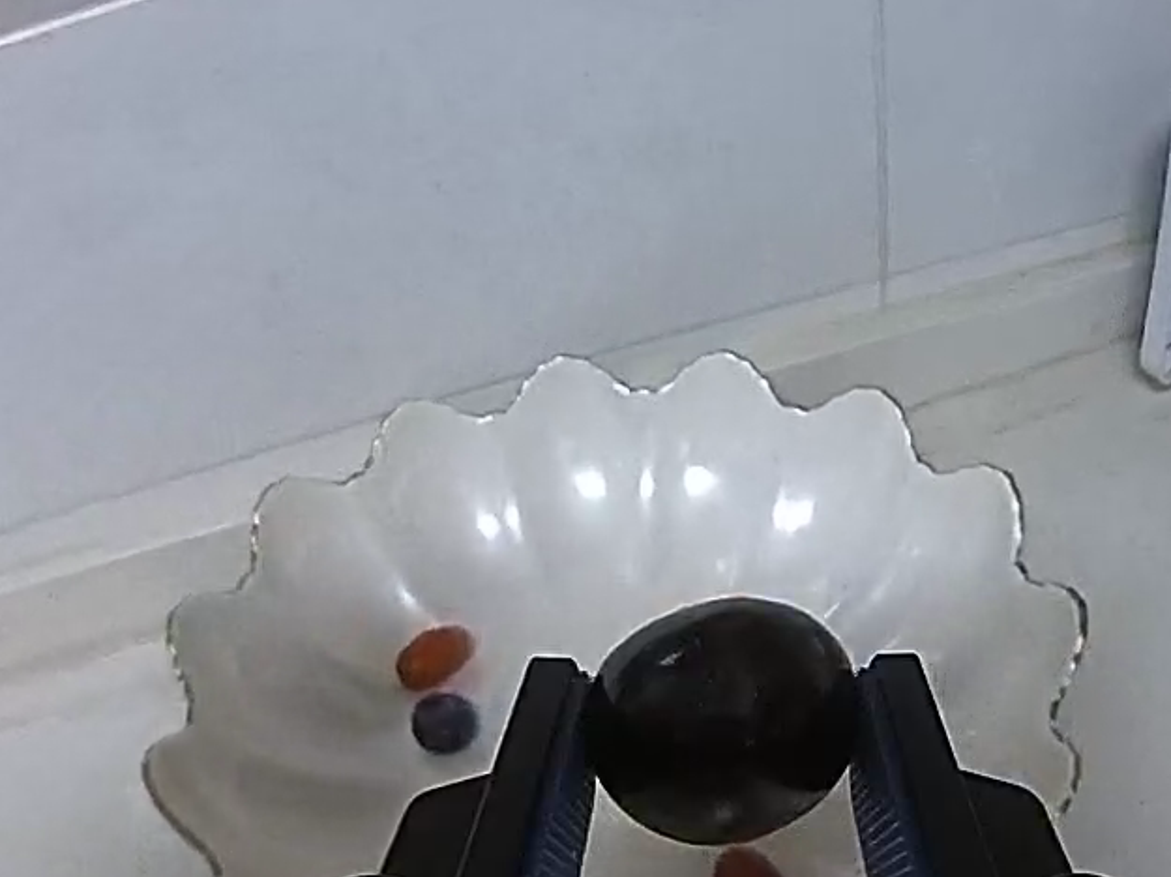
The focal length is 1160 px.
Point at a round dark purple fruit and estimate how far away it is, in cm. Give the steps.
Position in the image: (720, 726)
Edges: (611, 795), (837, 644)
Size in the image = sqrt((837 - 611)^2 + (795 - 644)^2) = 272 px
True size ≈ 2.8 cm
Depth = focal length * true size / size in the image = 1160 * 2.8 / 272 = 11.9 cm
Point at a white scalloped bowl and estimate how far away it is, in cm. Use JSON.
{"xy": [594, 506], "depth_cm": 43.8}
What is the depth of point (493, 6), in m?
0.38
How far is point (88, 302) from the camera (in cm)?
36.9
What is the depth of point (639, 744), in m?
0.11
